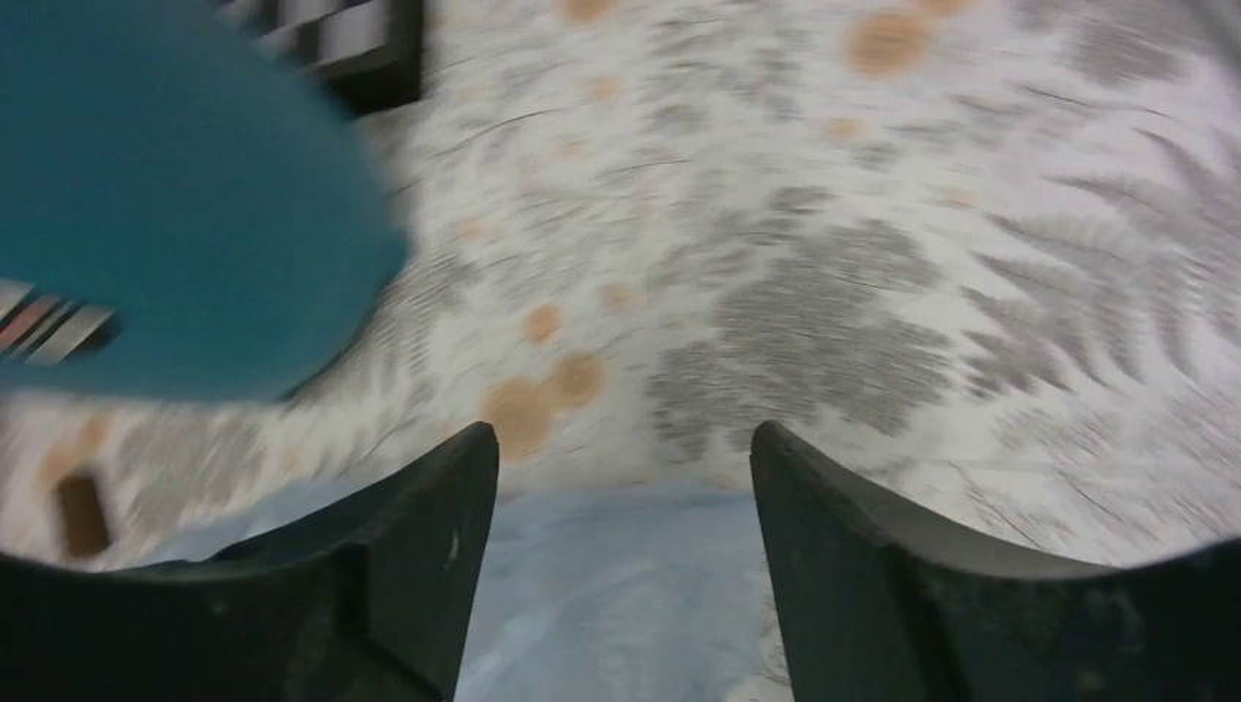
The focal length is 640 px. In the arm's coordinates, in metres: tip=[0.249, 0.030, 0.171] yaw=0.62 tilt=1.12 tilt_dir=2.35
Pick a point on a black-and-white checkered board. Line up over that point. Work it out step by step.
Black-and-white checkered board: pixel (321, 29)
Where the gripper would land: (734, 469)
Error right in the image ≈ -0.246 m
Error up in the image ≈ 0.280 m
Image right, in the arm's axes = (cos(yaw), sin(yaw)) = (cos(0.62), sin(0.62)) = (0.814, 0.581)
Image up, in the arm's axes = (-sin(yaw), cos(yaw)) = (-0.581, 0.814)
Move = error right × image right + error up × image up = -0.246 × (0.814, 0.581) + 0.280 × (-0.581, 0.814) = (-0.363, 0.085) m
Goal = tip + move = (0.249, 0.030) + (-0.363, 0.085) = (-0.114, 0.115) m
Length of the move = √((-0.363)² + 0.085²) = 0.373 m
Lined up before the move (within 0.02 m)? 0.373 ≥ 0.02, so no
